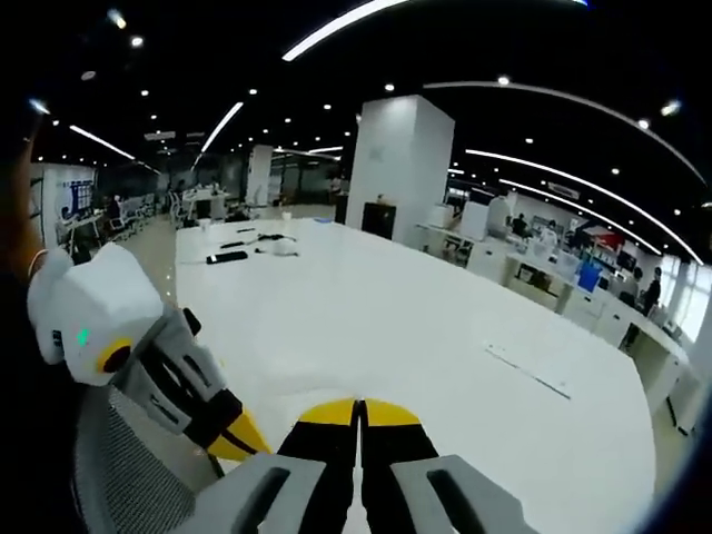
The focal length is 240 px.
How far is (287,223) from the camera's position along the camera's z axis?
60.95 inches

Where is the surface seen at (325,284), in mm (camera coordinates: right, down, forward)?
(-97, -2, 721)

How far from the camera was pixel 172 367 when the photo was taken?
11.7 cm

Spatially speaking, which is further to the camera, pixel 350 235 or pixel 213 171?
pixel 213 171

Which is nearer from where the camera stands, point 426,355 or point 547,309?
point 426,355

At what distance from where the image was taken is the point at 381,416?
8.9 cm

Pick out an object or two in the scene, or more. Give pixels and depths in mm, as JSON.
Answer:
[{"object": "long white table", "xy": [434, 323], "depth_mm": 595}, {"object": "white pillar", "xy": [403, 167], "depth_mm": 2478}]

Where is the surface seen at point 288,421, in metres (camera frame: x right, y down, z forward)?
(-0.096, 0.192, 0.282)

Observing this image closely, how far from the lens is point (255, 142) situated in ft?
15.72

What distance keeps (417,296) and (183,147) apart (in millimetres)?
6380

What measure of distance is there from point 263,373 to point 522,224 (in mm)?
6139

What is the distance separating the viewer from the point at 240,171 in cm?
499.3

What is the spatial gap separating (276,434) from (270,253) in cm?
78.2

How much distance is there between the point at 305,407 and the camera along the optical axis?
310 mm

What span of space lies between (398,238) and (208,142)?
5124mm

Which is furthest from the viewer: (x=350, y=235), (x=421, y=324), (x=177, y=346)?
(x=350, y=235)

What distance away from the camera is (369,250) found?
1.16 metres

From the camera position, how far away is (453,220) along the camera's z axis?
2519mm
